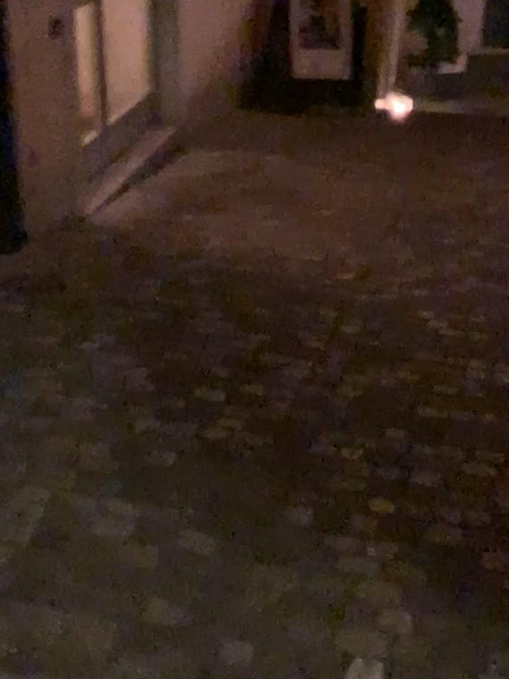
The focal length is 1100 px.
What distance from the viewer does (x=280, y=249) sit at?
4.95m

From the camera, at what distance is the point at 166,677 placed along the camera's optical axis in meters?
2.00

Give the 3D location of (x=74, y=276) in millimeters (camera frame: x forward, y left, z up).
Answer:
(4379, 708, 248)

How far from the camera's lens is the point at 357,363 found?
3.67 meters

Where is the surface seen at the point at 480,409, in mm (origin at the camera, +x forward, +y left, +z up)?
(3369, -701, -218)

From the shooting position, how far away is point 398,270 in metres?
4.77

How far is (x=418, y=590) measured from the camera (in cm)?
233

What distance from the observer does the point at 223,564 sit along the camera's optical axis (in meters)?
2.39

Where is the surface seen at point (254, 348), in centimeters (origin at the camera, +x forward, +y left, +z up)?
(373, 0, -3)

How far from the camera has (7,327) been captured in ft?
12.2

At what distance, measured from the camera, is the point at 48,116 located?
15.9 ft

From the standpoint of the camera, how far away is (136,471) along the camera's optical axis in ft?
9.06
